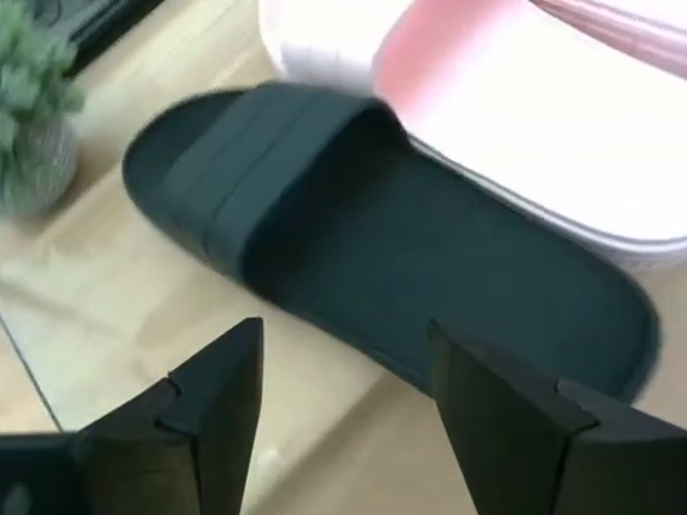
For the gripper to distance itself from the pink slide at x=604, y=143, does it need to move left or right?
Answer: left
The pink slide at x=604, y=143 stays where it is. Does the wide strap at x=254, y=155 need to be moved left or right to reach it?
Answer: right
